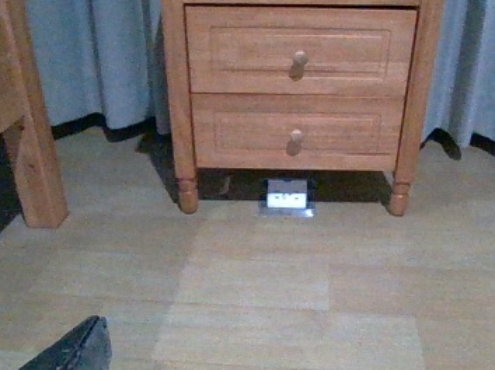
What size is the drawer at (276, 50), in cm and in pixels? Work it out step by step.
Actual size ≈ 36.3 cm
Edges: (189, 49), (410, 53)
Size in the image = sqrt((410 - 189)^2 + (53 - 49)^2) = 221 px
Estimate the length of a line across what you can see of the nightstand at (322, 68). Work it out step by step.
Actual size ≈ 43.4 cm
Edges: (167, 67), (430, 70)
Size in the image = sqrt((430 - 167)^2 + (70 - 67)^2) = 263 px
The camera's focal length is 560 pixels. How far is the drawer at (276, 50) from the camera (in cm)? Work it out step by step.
Depth = focal length * actual size / size in the image = 560 * 36.3 / 221 = 92.0 cm
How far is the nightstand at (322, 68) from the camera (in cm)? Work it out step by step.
Depth = focal length * actual size / size in the image = 560 * 43.4 / 263 = 92.4 cm
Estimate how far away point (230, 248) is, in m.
1.04
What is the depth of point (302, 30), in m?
0.90
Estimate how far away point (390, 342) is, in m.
0.83
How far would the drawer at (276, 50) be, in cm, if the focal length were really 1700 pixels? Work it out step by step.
Depth = focal length * actual size / size in the image = 1700 * 36.3 / 221 = 279.2 cm
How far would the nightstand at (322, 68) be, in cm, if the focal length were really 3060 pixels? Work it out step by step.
Depth = focal length * actual size / size in the image = 3060 * 43.4 / 263 = 505.0 cm
